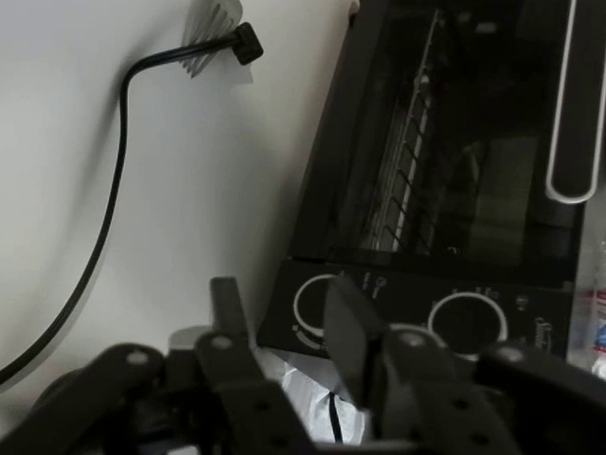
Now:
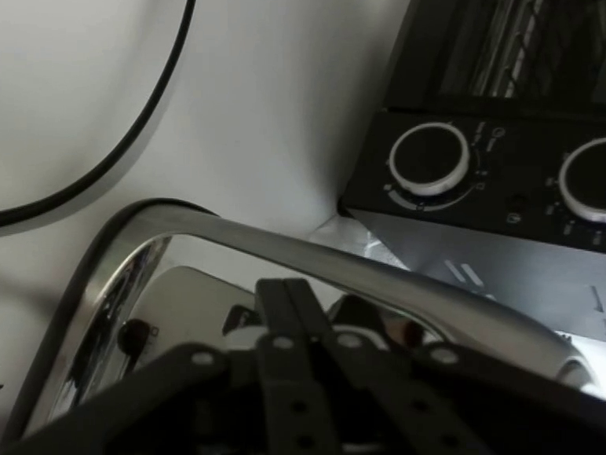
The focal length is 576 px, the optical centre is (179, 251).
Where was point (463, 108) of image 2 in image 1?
[353, 259]
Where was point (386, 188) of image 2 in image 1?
[294, 328]
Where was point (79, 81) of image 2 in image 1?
[17, 274]
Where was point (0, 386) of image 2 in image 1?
out of view
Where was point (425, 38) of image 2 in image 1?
[319, 196]
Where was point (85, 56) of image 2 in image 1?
[22, 253]
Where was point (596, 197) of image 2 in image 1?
[456, 342]
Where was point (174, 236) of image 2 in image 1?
hidden
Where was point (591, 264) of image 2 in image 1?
hidden
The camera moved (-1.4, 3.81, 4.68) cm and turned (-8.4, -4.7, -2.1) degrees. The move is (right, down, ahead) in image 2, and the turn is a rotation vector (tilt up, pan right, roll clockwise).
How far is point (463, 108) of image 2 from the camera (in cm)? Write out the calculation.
Match in image 1: (353, 259)
Lens distortion: small
Without the rotation = (353, 259) rotated by (8.4, 4.7, 2.1) degrees = (409, 181)
Parallax in y = 181 - 108 = 73 px
Pixels from centre = 181 - 251 = -70 px
Depth = (focal length * move down - pixels from centre * move ahead) / parallax = (576 * 3.81 - (-70) * 4.68) / 73 = (2194.56 - (-327.6)) / 73 = 2522.16 / 73 = 34.6 cm
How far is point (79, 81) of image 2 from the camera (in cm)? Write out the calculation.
Match in image 1: (17, 274)
Lens distortion: small
Without the rotation = (17, 274) rotated by (8.4, 4.7, 2.1) degrees = (67, 185)
Parallax in y = 185 - 81 = 104 px
Pixels from centre = 185 - 251 = -66 px
Depth = (focal length * move down - pixels from centre * move ahead) / parallax = (576 * 3.81 - (-66) * 4.68) / 104 = (2194.56 - (-308.88)) / 104 = 2503.44 / 104 = 24.1 cm
